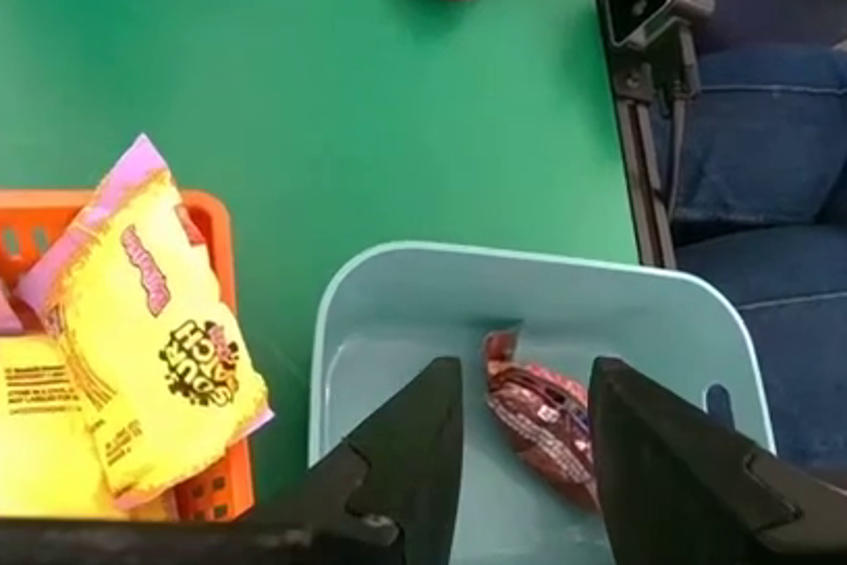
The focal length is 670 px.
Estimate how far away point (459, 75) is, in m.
0.31
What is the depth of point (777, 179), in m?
0.59
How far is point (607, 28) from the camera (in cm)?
35.7
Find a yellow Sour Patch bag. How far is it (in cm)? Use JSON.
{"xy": [121, 291], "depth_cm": 16.2}
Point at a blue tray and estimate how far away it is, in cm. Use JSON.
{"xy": [422, 296], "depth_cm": 22.6}
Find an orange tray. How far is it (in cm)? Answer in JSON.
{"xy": [19, 219], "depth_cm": 17.1}
